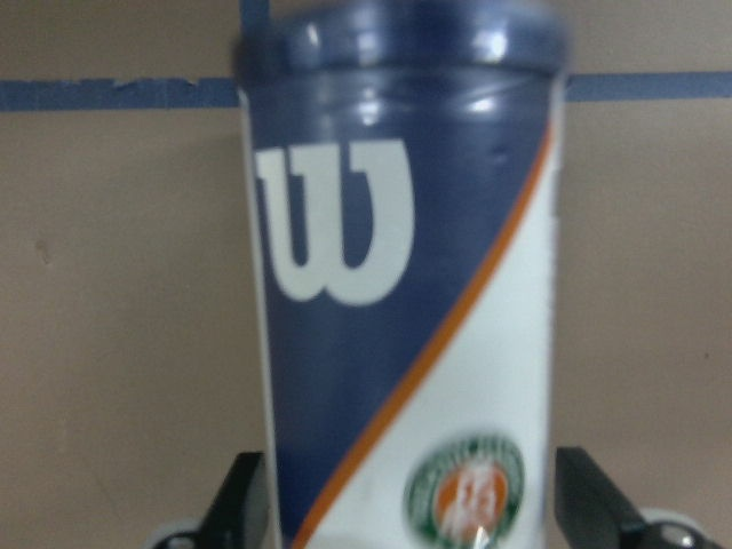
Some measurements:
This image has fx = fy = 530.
### Work out how far the surface at column 360, row 482 is from the camera's viewpoint. Give it in cm.
11.9 centimetres

### Based on this photo, what's the distance between the surface at column 360, row 482 and the surface at column 554, row 255? Give it in cm.
12.0 centimetres

### Estimate depth: the surface at column 609, row 296. Give it in cm.
20.3 centimetres

### Can you tell if the surface at column 209, row 118 is closer to the camera than the surface at column 678, row 203?
yes

### Give me the depth of the surface at column 392, row 511. Give it in cm.
11.8 centimetres

### Is the surface at column 554, row 255 set back farther from the camera than the surface at column 467, row 50?
yes

### Next, the distance between the surface at column 609, row 296 and the surface at column 678, row 203. Give it in cm.
4.6 centimetres

